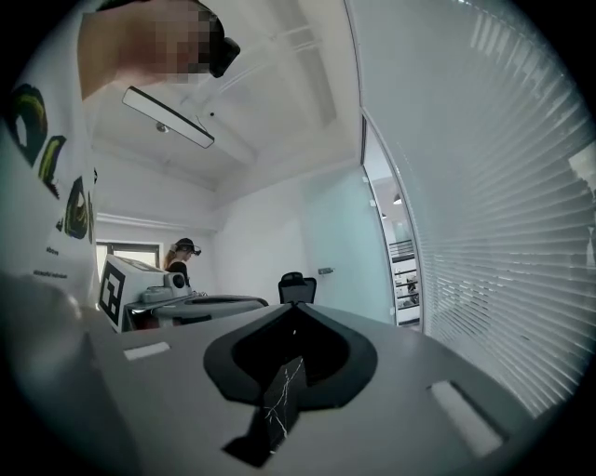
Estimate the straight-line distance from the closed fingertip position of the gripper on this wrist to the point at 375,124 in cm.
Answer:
132.3

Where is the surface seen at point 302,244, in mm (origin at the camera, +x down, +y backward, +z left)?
(161, -2051, -49)

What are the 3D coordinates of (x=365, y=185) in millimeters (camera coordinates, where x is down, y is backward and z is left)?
(-687, -1803, -939)

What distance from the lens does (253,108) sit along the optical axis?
5.578 ft

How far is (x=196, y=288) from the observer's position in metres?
2.323

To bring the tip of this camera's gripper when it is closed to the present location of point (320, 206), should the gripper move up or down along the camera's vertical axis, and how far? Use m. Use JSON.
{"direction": "up", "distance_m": 0.452}

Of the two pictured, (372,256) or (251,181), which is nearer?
(372,256)

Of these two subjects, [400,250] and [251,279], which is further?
[400,250]

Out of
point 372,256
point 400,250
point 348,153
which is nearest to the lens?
point 372,256

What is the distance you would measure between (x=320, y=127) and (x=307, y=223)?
1828 millimetres

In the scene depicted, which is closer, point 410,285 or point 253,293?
point 410,285

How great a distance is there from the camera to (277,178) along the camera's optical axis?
7.628 feet

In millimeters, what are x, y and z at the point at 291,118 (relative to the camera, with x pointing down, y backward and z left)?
(-2038, -2045, 121)

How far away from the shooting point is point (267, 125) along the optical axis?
6.882ft

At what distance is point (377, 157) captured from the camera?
1.558m

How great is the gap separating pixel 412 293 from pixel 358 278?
1.001 meters

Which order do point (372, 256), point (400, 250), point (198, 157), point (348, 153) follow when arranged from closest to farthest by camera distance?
point (372, 256), point (348, 153), point (198, 157), point (400, 250)

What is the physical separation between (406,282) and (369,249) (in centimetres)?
90.6

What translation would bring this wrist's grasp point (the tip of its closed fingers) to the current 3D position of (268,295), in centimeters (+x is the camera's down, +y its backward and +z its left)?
(95.5, -205.8, 49.0)

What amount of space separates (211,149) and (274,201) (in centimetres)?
159.8

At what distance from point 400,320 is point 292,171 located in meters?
2.979

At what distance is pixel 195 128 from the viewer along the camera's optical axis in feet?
3.909

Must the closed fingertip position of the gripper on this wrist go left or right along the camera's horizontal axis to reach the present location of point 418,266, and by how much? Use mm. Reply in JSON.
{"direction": "right", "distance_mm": 785}

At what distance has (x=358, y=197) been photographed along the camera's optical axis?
1.829 meters

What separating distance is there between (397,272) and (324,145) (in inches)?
92.76

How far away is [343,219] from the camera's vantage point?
1875 millimetres

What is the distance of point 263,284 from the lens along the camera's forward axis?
7.292ft
